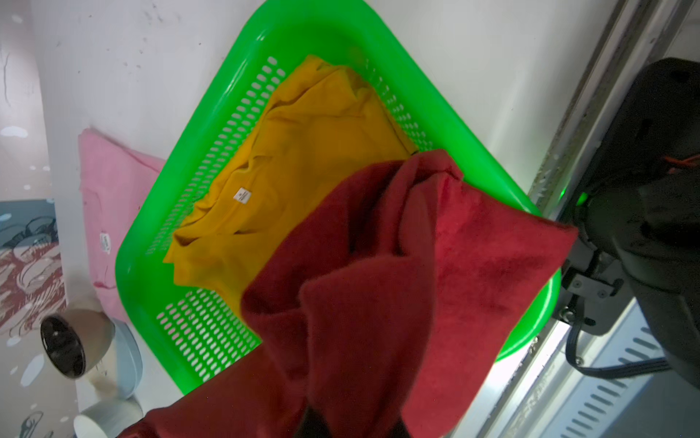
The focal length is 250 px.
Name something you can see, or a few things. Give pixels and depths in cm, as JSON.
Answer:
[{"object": "mustard yellow shirt", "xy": [303, 170], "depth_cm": 25.1}]

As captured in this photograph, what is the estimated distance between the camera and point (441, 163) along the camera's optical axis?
0.487 feet

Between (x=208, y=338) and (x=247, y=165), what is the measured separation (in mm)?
199

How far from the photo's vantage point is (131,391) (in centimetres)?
49.8

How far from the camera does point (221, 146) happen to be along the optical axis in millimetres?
227

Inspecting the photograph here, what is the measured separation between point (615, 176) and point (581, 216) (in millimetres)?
35

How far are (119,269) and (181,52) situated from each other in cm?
24.9

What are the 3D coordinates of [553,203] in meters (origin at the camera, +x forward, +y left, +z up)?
(0.211, -0.176, 0.011)

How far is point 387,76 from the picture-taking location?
158 millimetres

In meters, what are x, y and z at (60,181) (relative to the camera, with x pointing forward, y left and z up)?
(0.444, 0.525, 0.061)

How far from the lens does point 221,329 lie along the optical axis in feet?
0.999

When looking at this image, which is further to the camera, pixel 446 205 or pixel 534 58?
pixel 534 58

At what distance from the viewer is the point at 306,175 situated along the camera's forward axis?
25.2 cm

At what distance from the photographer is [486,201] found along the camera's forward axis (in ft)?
0.501

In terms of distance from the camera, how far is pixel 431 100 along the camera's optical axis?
0.488 ft

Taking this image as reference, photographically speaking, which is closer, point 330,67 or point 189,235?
point 330,67

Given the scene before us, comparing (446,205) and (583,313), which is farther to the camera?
(583,313)

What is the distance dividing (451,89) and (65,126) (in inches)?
23.30
